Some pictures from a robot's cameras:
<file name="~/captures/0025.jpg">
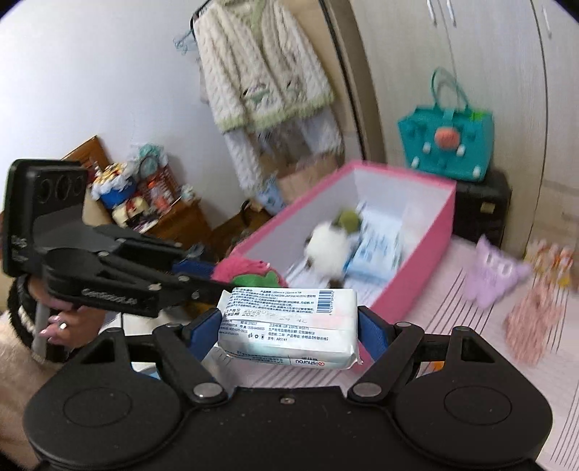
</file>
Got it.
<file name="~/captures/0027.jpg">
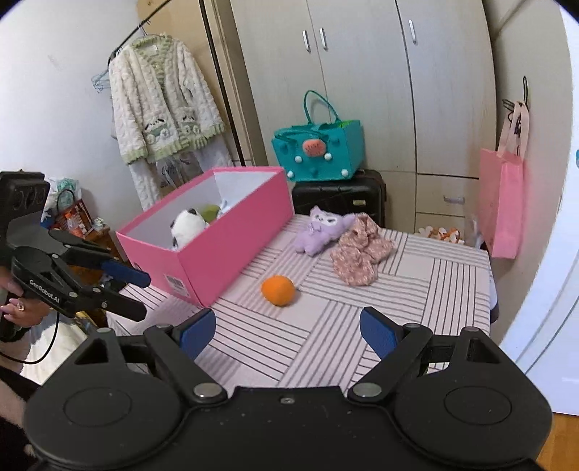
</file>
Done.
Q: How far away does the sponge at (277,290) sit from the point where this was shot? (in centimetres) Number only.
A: 35.4
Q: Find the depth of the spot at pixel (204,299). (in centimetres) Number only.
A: 38.3
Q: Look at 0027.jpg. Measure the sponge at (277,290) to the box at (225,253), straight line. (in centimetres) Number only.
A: 10.7
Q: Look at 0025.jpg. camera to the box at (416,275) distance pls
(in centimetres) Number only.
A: 30.3
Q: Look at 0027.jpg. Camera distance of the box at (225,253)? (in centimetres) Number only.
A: 40.4
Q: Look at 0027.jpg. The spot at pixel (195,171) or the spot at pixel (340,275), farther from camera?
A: spot at pixel (195,171)
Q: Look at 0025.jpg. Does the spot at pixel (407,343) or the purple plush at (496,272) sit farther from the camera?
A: purple plush at (496,272)
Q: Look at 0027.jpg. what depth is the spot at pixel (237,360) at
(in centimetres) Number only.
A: 30.7
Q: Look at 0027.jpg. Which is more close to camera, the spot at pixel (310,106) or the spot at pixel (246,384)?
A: spot at pixel (246,384)
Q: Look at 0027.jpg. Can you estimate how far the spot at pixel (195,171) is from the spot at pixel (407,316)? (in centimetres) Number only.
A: 162.3
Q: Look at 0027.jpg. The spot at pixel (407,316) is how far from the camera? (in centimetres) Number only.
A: 31.3
